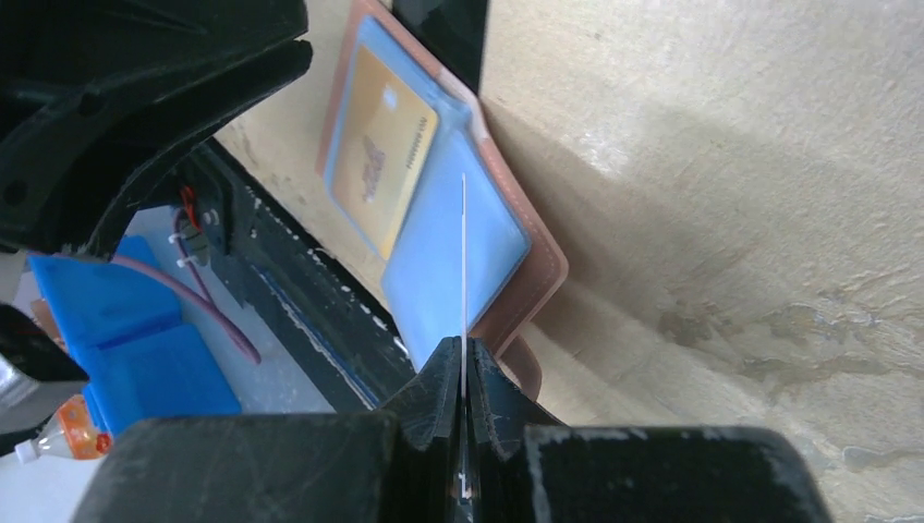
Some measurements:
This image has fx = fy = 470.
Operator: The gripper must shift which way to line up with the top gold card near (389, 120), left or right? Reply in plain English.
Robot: Horizontally, the top gold card near (389, 120) is offset from the gripper to the left.
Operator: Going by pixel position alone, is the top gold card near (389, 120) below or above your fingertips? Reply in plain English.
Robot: The top gold card near (389, 120) appears above the fingertips in the picture.
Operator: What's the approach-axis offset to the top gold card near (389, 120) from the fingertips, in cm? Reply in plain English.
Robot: Ignoring sideways offset, the top gold card near (389, 120) is ahead of the fingertips along the gripper's pointing direction by 9.8 centimeters.
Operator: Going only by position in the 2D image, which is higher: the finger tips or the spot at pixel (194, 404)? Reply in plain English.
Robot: In the 2D image, the finger tips appear higher than the spot at pixel (194, 404).
